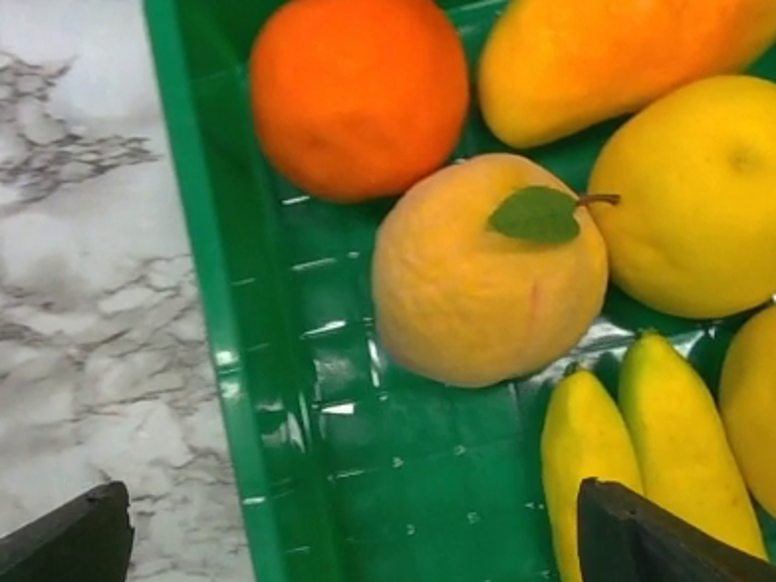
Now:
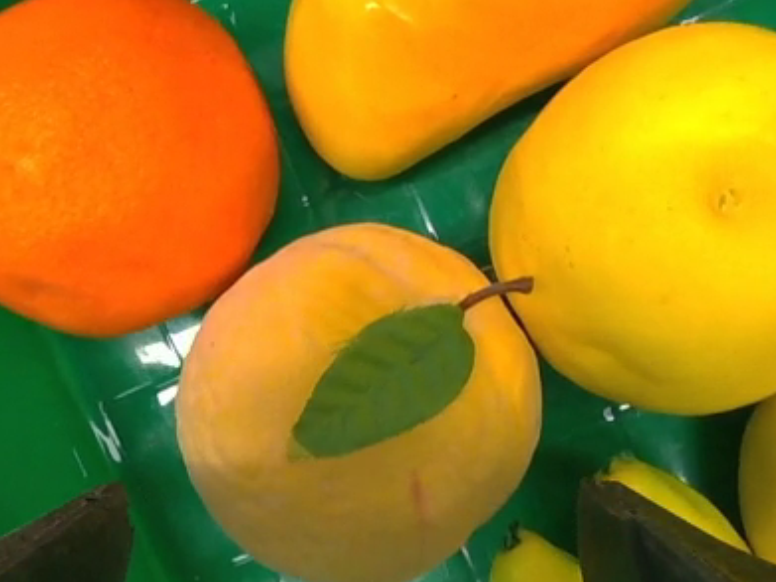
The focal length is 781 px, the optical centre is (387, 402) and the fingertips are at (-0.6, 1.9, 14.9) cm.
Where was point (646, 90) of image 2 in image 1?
[703, 96]
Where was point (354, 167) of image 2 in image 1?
[511, 136]
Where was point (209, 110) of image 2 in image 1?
[448, 68]
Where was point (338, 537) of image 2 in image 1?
[478, 317]
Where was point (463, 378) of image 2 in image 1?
[574, 235]
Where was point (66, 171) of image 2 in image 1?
[366, 75]
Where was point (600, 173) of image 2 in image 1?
[671, 136]
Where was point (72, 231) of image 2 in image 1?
[358, 110]
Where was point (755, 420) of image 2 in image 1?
[735, 338]
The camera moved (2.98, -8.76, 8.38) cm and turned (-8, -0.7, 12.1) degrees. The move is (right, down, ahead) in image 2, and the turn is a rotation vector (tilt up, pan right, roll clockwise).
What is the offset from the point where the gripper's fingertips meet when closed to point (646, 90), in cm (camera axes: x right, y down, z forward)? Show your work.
Match in image 1: (703, 96)
Lens distortion: small
Corrected for the turn = (703, 96) rotated by (8, 0.7, -12.1) degrees = (649, -107)
Disparity in y = -107 - 90 = -197 px
Pixels from centre = -107 - 402 = -509 px
Depth = (focal length * move down - pixels from centre * move ahead) / disparity = (781 * (-8.76) - (-509) * 8.38) / (-197) = (-6841.56 - (-4265.42)) / (-197) = -2576.14 / (-197) = 13.1 cm
Right of the camera = (x - centre x) * depth / focal length = (646 - 387) * 13.1 / 781 = 4.3 cm
Down from the camera = (y - centre y) * depth / focal length = (90 - 402) * 13.1 / 781 = -5.2 cm
From the fingertips = (right, down, depth) - fingertips = (4.3, -5.2, 13.1) - (-0.6, 1.9, 14.9) = (4.9, -7.1, -1.8) cm
Between the fingers? no
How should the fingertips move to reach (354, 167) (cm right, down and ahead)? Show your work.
Match in image 1: (511, 136)
Lens distortion: small
Corrected for the turn = (511, 136) rotated by (8, 0.7, -12.1) degrees = (455, -16)
Disparity in y = -16 - 167 = -183 px
Pixels from centre = -16 - 402 = -418 px
Depth = (focal length * move down - pixels from centre * move ahead) / disparity = (781 * (-8.76) - (-418) * 8.38) / (-183) = (-6841.56 - (-3502.84)) / (-183) = -3338.72 / (-183) = 18.2 cm
Right of the camera = (x - centre x) * depth / focal length = (354 - 387) * 18.2 / 781 = -0.8 cm
Down from the camera = (y - centre y) * depth / focal length = (167 - 402) * 18.2 / 781 = -5.5 cm
From the fingertips = (right, down, depth) - fingertips = (-0.8, -5.5, 18.2) - (-0.6, 1.9, 14.9) = (-0.2, -7.4, 3.3) cm
Between the fingers? no
